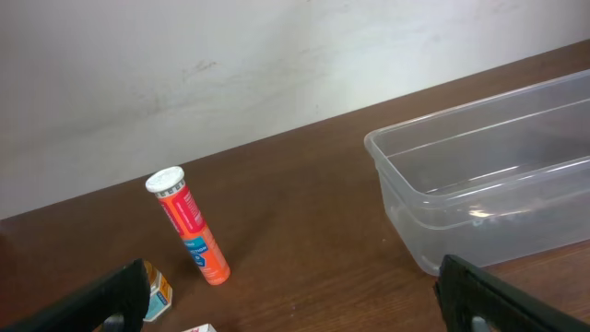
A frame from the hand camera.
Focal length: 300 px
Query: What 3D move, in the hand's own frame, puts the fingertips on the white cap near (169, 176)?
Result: Left by 11.1 centimetres, down by 5.1 centimetres, forward by 16.2 centimetres.
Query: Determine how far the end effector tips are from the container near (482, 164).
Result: 33.7 centimetres.
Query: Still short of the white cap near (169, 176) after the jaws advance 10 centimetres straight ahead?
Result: Yes.
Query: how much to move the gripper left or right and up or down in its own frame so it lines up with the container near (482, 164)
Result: Right by 21.9 centimetres, down by 7.8 centimetres.
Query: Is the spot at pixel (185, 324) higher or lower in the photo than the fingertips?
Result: Lower.
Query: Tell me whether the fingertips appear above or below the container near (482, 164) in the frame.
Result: Below.
